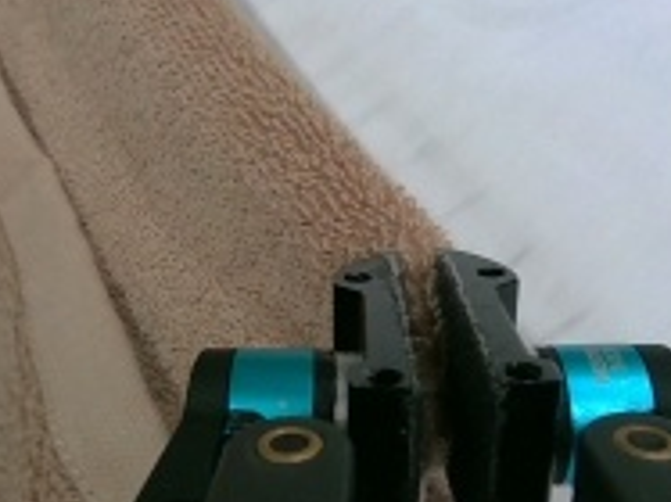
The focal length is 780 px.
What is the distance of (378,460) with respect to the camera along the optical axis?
0.265 feet

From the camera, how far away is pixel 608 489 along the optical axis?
6.4 cm

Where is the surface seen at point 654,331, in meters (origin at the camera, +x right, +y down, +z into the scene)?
(0.069, 0.018, 0.168)

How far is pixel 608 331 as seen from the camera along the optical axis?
0.17m

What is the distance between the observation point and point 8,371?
0.18m

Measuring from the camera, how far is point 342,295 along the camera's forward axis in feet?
0.37

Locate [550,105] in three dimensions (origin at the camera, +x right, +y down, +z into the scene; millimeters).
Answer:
(56, -37, 203)

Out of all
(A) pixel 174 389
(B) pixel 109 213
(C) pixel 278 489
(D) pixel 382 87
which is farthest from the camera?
(D) pixel 382 87

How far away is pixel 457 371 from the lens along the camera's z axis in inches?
4.02

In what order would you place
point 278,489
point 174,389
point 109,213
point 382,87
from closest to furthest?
point 278,489 → point 174,389 → point 109,213 → point 382,87

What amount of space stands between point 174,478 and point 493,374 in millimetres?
34

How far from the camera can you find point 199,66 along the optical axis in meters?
0.20

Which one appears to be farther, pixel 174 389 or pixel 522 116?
pixel 522 116

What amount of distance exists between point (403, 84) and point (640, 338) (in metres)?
0.09

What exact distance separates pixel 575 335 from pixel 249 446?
4.65 inches

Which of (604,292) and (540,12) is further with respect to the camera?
(540,12)

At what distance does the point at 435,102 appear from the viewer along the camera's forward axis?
0.690 ft

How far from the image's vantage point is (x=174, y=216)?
0.605ft

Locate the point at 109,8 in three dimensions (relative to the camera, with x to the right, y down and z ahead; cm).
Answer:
(-6.2, -6.7, 21.9)

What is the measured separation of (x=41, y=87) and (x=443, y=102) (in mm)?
111

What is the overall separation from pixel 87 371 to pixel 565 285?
0.362 feet

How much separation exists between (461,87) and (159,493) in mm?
162

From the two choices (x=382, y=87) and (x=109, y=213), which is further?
(x=382, y=87)
